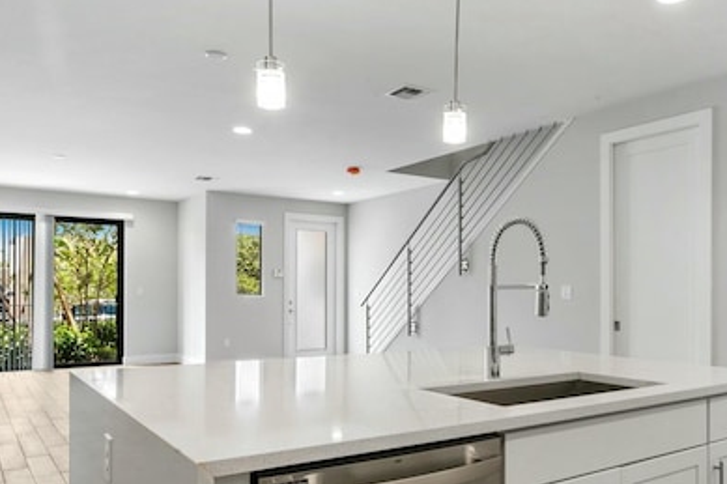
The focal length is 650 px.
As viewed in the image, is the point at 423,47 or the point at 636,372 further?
the point at 423,47

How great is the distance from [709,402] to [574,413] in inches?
25.2

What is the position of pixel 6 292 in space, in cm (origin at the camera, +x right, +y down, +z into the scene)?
(-489, 74, 952)

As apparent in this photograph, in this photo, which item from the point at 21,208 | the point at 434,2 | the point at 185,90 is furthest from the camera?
the point at 21,208

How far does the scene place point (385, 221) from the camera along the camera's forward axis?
9465mm

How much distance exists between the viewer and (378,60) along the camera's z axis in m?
4.23

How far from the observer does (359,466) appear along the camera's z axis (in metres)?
1.20

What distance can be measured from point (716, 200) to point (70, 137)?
5.57 m

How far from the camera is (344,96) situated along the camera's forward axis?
5.00m

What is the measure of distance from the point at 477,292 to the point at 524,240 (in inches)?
34.7

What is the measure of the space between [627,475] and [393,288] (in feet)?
23.5

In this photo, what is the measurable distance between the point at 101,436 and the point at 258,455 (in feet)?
2.76

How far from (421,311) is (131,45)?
4198mm

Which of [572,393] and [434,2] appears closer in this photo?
[572,393]

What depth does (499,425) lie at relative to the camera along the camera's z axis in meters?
1.40

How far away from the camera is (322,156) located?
7078mm

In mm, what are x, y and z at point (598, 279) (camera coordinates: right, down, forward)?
(1830, 290, 4870)

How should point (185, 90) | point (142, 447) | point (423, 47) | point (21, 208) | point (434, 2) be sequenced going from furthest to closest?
1. point (21, 208)
2. point (185, 90)
3. point (423, 47)
4. point (434, 2)
5. point (142, 447)

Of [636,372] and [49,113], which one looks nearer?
[636,372]

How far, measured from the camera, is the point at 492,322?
2.21 metres

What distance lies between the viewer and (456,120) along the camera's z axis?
2.72 meters

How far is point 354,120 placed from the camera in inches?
223

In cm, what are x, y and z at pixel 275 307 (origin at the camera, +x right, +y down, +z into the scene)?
(-129, 101, 992)
